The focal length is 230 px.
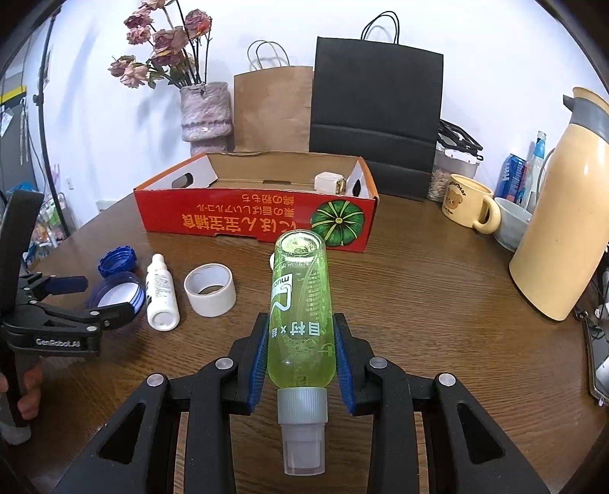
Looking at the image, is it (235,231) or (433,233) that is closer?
(235,231)

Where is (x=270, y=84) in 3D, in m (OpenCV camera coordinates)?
(-0.068, -0.386, 0.414)

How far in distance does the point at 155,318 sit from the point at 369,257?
228mm

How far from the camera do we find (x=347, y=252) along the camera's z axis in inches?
10.58

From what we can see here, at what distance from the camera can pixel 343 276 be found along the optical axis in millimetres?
236

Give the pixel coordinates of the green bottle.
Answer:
[301,304]

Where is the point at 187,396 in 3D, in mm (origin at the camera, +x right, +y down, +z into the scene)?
(-38, 47, 62)

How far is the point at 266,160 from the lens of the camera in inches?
17.05

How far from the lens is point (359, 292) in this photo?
217 millimetres

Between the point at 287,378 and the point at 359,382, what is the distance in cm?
3.3

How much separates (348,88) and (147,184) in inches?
15.20

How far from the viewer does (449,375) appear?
6.2 cm

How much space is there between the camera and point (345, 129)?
39.4cm

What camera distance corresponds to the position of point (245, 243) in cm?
27.9

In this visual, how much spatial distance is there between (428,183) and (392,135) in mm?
118

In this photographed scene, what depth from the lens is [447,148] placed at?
350mm

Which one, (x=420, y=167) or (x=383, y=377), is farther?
(x=420, y=167)

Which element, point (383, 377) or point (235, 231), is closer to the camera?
point (383, 377)
